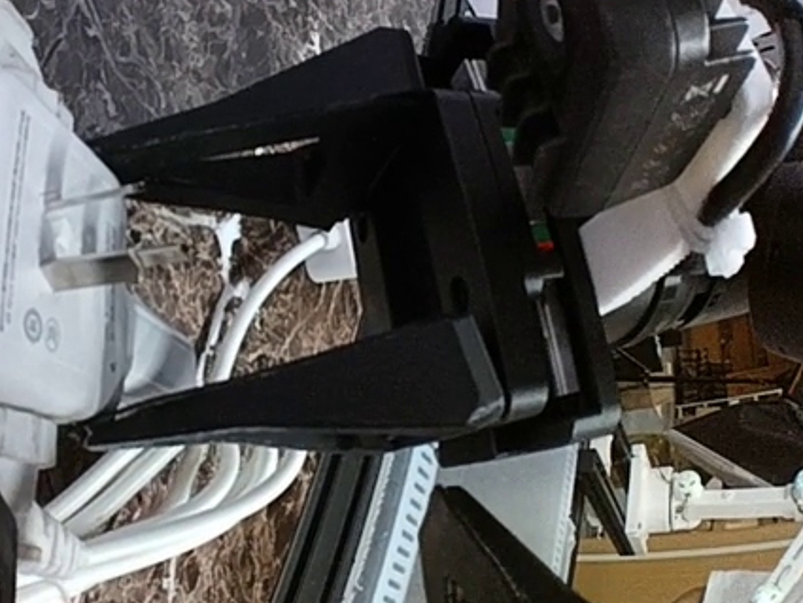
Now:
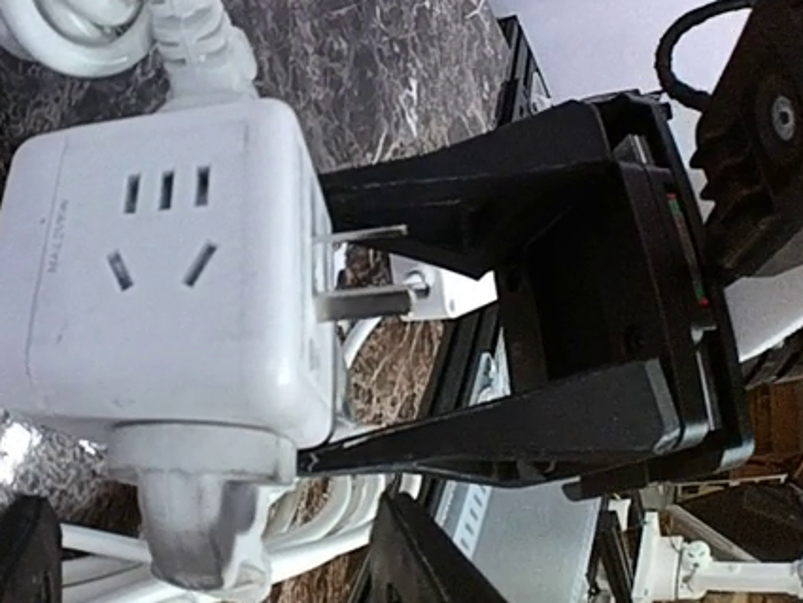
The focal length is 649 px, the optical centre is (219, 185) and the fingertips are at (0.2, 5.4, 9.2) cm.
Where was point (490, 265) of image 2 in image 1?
[338, 215]
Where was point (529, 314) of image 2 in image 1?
[376, 267]
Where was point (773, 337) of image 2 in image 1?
[637, 283]
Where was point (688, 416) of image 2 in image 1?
[517, 383]
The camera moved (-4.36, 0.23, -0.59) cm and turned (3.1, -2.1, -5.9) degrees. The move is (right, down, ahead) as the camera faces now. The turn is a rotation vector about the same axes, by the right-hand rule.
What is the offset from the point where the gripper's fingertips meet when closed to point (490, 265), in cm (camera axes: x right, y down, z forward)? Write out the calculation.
Same point in image 1: (338, 215)
Lens distortion: too large to triangulate
Estimated depth ≈ 18.2 cm
Right of the camera ≈ 8.1 cm
Down from the camera ≈ 2.4 cm
From the fingertips = (right, down, depth) - fingertips = (8.1, 2.4, 18.2) - (0.2, 5.4, 9.2) = (7.9, -3.0, 9.0) cm
Between the fingers? no
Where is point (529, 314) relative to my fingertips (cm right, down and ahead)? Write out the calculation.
Same point in image 1: (376, 267)
Lens distortion: too large to triangulate
Estimated depth ≈ 16.9 cm
Right of the camera ≈ 8.9 cm
Down from the camera ≈ 3.7 cm
From the fingertips = (right, down, depth) - fingertips = (8.9, 3.7, 16.9) - (0.2, 5.4, 9.2) = (8.7, -1.7, 7.7) cm
Between the fingers? no
